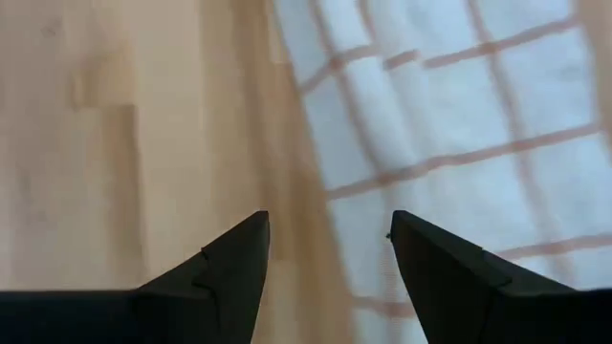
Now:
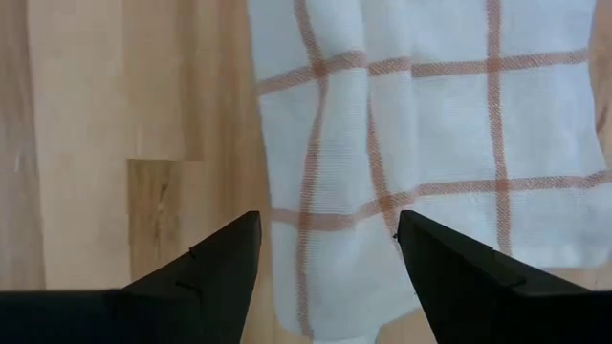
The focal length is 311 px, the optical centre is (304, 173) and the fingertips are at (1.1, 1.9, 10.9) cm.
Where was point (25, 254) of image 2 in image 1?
out of view
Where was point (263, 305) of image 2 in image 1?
out of view
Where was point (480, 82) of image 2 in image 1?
[509, 161]
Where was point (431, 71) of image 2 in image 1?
[467, 158]
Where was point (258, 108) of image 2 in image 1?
[331, 211]
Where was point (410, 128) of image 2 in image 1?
[457, 209]
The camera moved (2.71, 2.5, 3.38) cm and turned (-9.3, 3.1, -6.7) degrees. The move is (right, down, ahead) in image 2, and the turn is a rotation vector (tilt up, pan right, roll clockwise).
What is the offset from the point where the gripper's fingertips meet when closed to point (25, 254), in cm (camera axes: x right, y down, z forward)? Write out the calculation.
In image 1: out of view, so can't triangulate
Estimated depth ~ 17.0 cm
Right of the camera ~ -15.5 cm
Down from the camera ~ 4.5 cm
From the fingertips = (right, down, depth) - fingertips = (-15.5, 4.5, 17.0) - (1.1, 1.9, 10.9) = (-16.6, 2.6, 6.1) cm
If I closed now, would that point be between the fingertips? no
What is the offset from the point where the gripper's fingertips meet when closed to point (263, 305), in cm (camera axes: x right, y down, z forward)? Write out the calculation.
In image 1: out of view, so can't triangulate
Estimated depth ~ 17.9 cm
Right of the camera = (x - centre x) * depth / focal length = (263 - 304) * 17.9 / 311 = -2.4 cm
Down from the camera = (y - centre y) * depth / focal length = (305 - 173) * 17.9 / 311 = 7.6 cm
From the fingertips = (right, down, depth) - fingertips = (-2.4, 7.6, 17.9) - (1.1, 1.9, 10.9) = (-3.5, 5.7, 7.0) cm
If I closed now, would that point be between the fingertips? no
